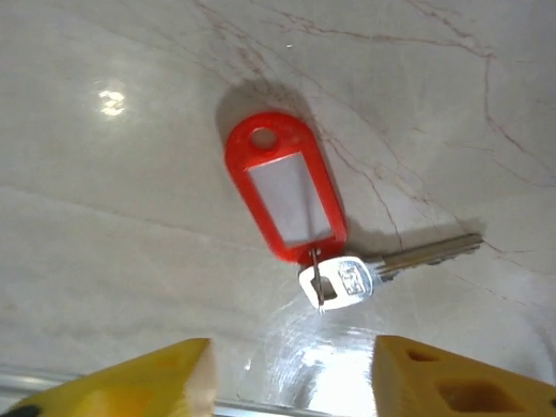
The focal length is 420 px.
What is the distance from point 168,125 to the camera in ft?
0.31

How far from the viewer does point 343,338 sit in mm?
152

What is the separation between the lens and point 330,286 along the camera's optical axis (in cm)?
13.0

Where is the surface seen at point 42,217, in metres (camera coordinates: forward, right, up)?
(0.114, -0.063, -0.002)

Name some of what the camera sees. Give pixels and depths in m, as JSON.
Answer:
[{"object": "key", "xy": [339, 278], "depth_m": 0.127}]

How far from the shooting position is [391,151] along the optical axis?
0.328 ft

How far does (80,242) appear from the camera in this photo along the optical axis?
0.392 ft

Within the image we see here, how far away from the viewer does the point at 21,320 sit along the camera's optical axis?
5.64 inches

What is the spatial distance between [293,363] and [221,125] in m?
0.10

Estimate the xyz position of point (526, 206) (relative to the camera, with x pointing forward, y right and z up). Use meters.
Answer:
(0.112, 0.067, 0.000)

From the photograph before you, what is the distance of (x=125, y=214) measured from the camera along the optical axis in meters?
0.11

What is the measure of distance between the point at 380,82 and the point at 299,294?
2.87 inches

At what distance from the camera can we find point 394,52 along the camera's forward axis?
85 mm

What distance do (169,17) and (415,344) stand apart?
0.08m

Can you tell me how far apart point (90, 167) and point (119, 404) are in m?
0.06

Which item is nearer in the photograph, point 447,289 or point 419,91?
point 419,91

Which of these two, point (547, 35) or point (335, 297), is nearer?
point (547, 35)
